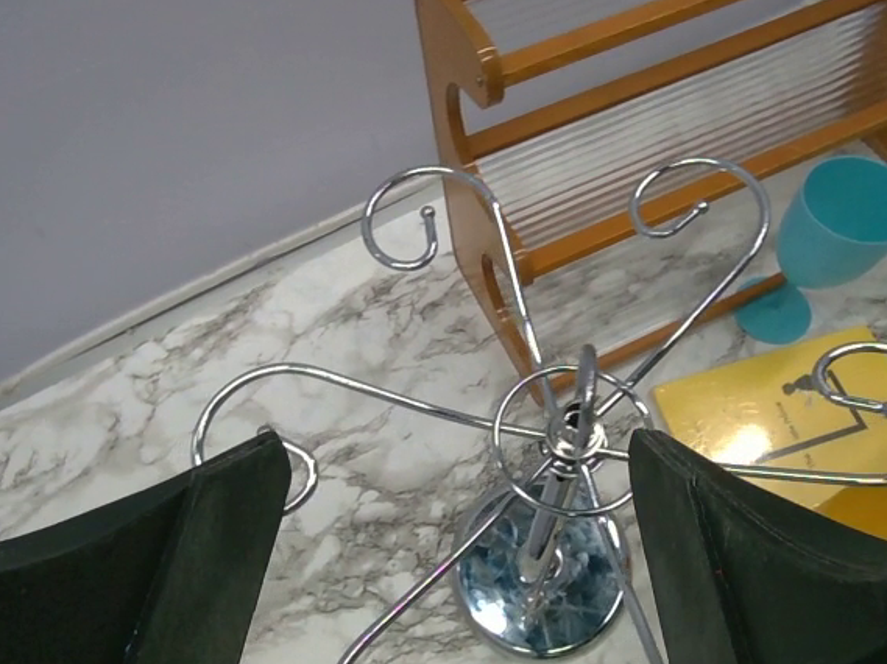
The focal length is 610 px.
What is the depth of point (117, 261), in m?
0.582
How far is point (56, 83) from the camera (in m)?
0.438
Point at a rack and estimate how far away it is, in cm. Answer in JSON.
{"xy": [844, 70], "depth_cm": 66.9}
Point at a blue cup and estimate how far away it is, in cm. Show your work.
Pixel: (853, 208)
Opposite edges: (805, 181), (876, 262)
Size in pixels = sqrt((876 - 805)^2 + (262 - 181)^2) = 108 px
Physical size ≈ 8.0 cm
Depth = focal length * physical size / size in pixels = 610 * 8.0 / 108 = 45.2 cm
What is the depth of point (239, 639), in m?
0.118
